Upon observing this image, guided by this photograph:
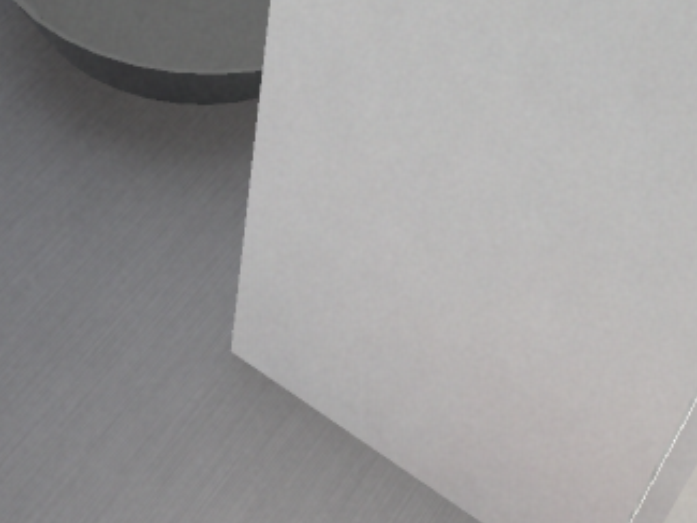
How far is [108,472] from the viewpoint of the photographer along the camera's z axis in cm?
69.1

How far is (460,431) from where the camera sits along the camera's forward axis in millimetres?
669

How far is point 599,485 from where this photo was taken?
0.632 m

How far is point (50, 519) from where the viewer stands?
67.1 cm

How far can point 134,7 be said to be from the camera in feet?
2.921

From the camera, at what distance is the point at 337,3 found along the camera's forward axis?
560 mm

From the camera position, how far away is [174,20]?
88.7cm

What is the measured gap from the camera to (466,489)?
27.23 inches

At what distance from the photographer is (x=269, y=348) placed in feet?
2.369
